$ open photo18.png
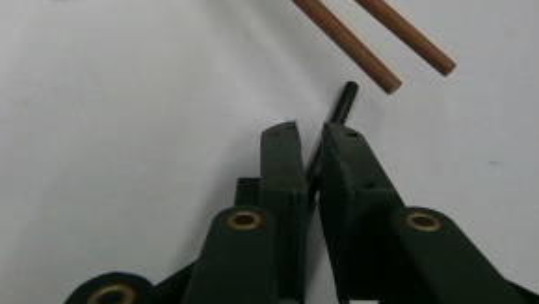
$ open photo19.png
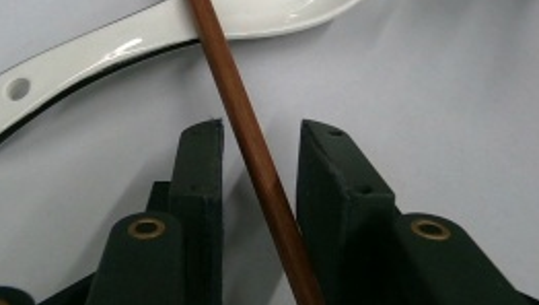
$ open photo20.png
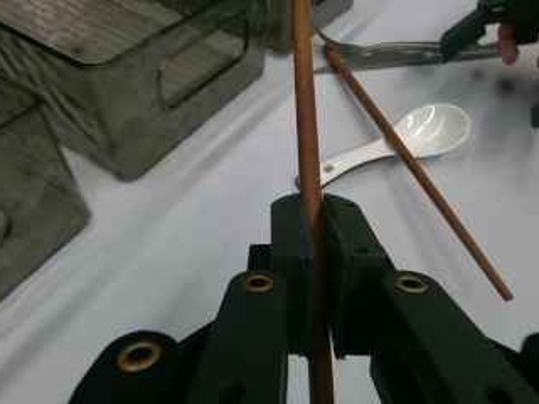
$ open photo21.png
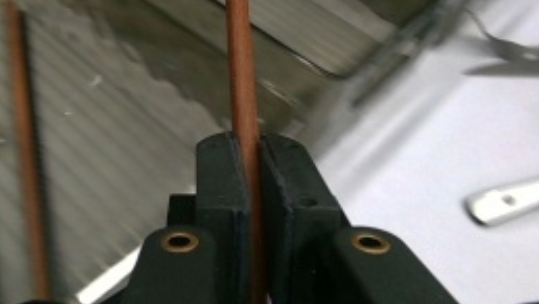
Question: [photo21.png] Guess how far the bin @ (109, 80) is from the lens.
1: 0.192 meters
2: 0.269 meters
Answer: 2

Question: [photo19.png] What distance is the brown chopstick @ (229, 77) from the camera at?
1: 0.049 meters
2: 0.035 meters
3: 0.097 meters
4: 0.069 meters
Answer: 3

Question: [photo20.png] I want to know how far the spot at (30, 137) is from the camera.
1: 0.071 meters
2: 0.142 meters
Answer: 2

